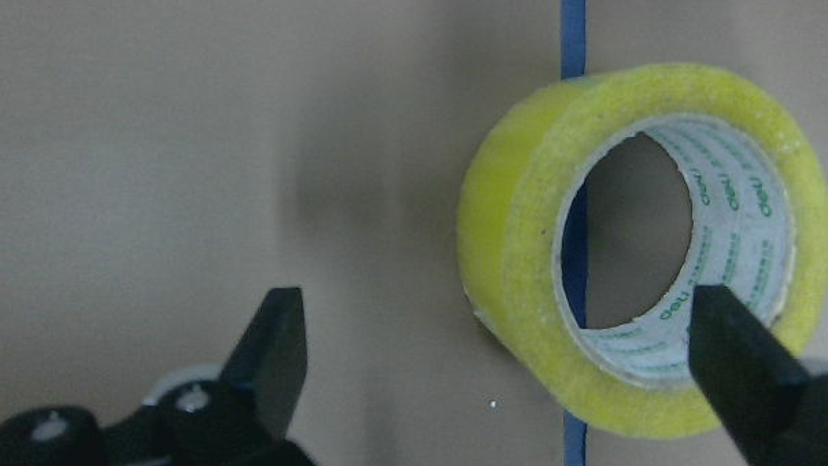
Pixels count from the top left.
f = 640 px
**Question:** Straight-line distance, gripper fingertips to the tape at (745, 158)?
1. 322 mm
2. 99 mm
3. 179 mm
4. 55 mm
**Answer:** 2

